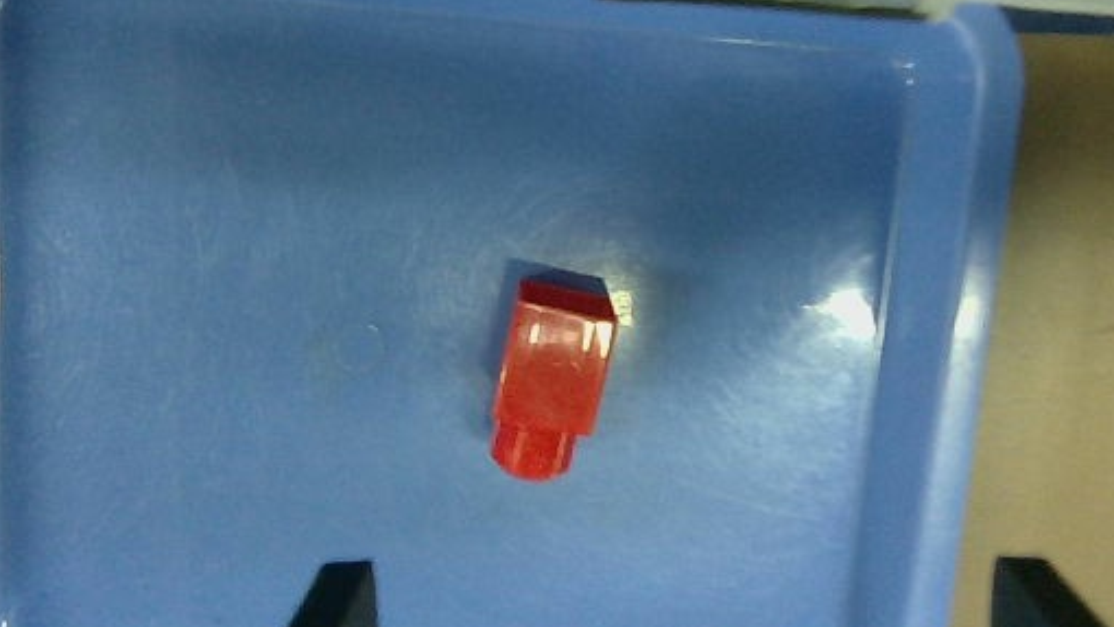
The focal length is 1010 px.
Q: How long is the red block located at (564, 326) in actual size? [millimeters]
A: 64 mm
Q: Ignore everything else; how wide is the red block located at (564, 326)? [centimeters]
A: 3.3 cm
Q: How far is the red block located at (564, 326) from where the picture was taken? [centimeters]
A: 32.0 cm
